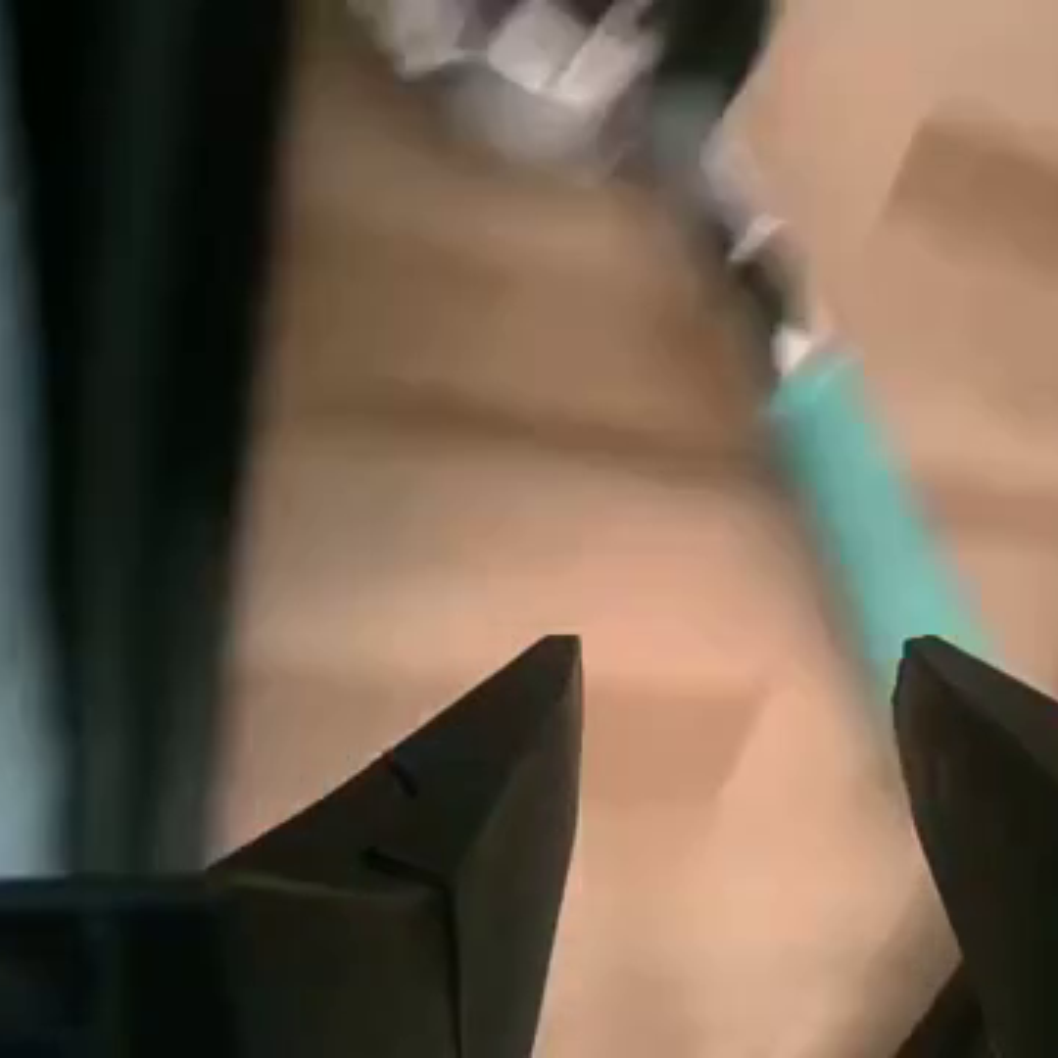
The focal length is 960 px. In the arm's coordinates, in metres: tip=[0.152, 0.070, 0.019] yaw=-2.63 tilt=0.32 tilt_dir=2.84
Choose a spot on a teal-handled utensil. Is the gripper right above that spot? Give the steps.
Teal-handled utensil: at (868, 559)
Going straight down, the gripper lands at: (700, 540)
Gap right in the image ≈ 0.023 m
Gap up in the image ≈ -0.004 m
Image right, in the arm's axes = (cos(yaw), sin(yaw)) = (cos(-2.63), sin(-2.63)) = (-0.872, -0.490)
Image up, in the arm's axes = (-sin(yaw), cos(yaw)) = (0.490, -0.872)
Move = gap right × image right + gap up × image up = 0.023 × (-0.872, -0.490) + (-0.004) × (0.490, -0.872) = (-0.022, -0.008) m
New position = tip + move = (0.152, 0.070) + (-0.022, -0.008) = (0.130, 0.062) m
Distance to move = √((-0.022)² + (-0.008)²) = 0.023 m
Lined up (within 0.02 m)? 0.023 ≥ 0.02, so no
